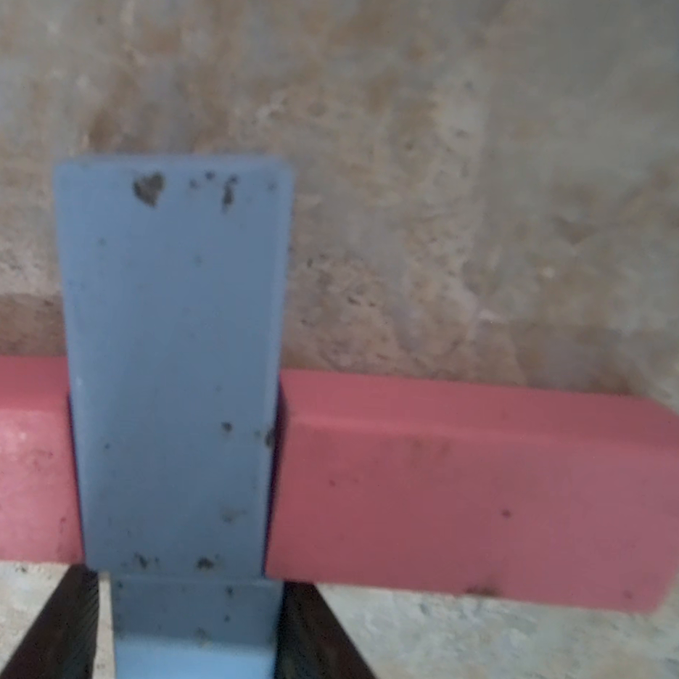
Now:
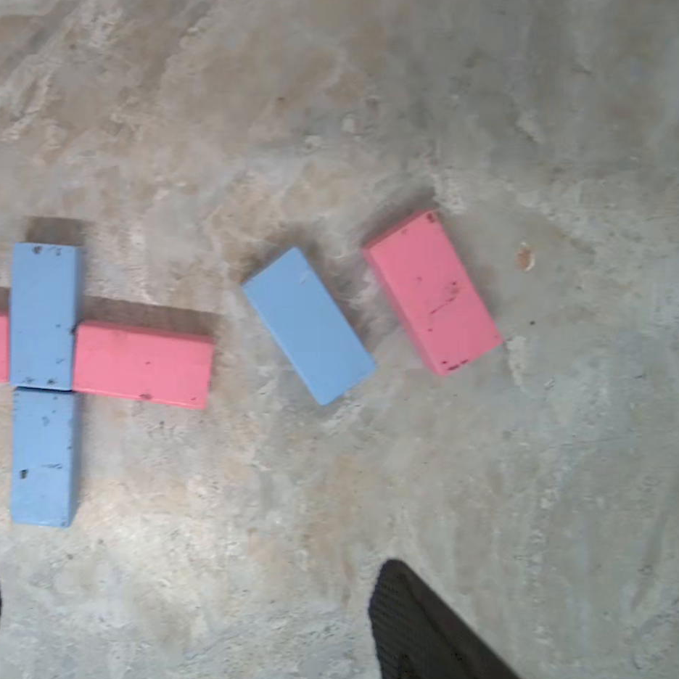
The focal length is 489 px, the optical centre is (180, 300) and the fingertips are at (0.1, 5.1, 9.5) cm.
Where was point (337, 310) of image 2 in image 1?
out of view
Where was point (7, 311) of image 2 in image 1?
[59, 371]
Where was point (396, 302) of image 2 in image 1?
out of view
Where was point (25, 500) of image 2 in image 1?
out of view
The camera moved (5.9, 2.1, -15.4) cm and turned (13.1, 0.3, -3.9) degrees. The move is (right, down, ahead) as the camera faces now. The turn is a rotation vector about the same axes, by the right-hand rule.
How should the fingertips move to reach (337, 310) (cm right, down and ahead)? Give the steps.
In image 1: out of view, so can't triangulate
Estimated depth ≈ 20.7 cm
Right of the camera = (x − centre x) × depth / focal length = (337 − 180) × 20.7 / 489 = 6.6 cm
Down from the camera = (y − centre y) × depth / focal length = (310 − 300) × 20.7 / 489 = 0.4 cm
From the fingertips = (right, down, depth) − fingertips = (6.6, 0.4, 20.7) − (0.1, 5.1, 9.5) = (6.5, -4.7, 11.2) cm
Between the fingers? no
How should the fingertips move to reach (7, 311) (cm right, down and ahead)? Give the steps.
In image 1: (59, 371)
Lens distortion: small
With the camera's turn undone = (59, 371) rotated by (-13.1, -0.3, 3.9) degrees = (40, 482)
Shift in y = 482 − 311 = 171 px
Pixels from centre = 482 − 300 = 182 px
Depth = (focal length × move down − pixels from centre × move ahead) / shift = (489 × 2.1 − 182 × (-15.4)) / 171 = (1026.9 − (-2802.8)) / 171 = 3829.7 / 171 = 22.4 cm
Right of the camera = (x − centre x) × depth / focal length = (7 − 180) × 22.4 / 489 = -7.9 cm
Down from the camera = (y − centre y) × depth / focal length = (311 − 300) × 22.4 / 489 = 0.5 cm
From the fingertips = (right, down, depth) − fingertips = (-7.9, 0.5, 22.4) − (0.1, 5.1, 9.5) = (-8.0, -4.6, 12.9) cm
Between the fingers? no
